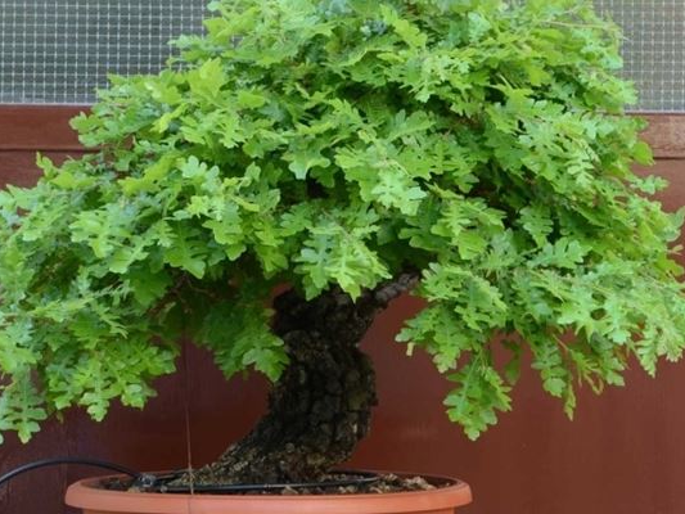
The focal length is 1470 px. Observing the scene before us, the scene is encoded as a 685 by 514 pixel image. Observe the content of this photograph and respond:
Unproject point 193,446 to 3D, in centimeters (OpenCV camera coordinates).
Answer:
(-33, 42, 324)

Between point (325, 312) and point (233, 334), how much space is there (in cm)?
26

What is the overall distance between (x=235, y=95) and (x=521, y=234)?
1.71 ft

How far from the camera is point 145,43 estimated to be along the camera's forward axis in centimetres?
332

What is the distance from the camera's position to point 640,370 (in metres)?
3.32

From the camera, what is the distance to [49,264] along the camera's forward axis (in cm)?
247

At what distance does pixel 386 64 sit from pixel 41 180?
63 centimetres

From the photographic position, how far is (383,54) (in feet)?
7.61

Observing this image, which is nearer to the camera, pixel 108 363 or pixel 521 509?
pixel 108 363

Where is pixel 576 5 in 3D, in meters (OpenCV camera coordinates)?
(0.40, -0.43, 2.51)

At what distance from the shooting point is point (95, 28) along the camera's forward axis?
331 centimetres

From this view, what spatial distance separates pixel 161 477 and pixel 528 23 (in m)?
1.08

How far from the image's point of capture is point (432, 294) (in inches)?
89.0

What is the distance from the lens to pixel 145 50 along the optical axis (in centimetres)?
332

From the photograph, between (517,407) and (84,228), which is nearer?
(84,228)

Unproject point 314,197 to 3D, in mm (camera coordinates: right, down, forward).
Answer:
(-47, -98, 2423)

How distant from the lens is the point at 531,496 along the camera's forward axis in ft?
10.9

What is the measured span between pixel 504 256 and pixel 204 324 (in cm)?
53

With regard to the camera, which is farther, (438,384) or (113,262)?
(438,384)

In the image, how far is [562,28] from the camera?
252cm

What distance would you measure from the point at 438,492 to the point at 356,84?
71 centimetres
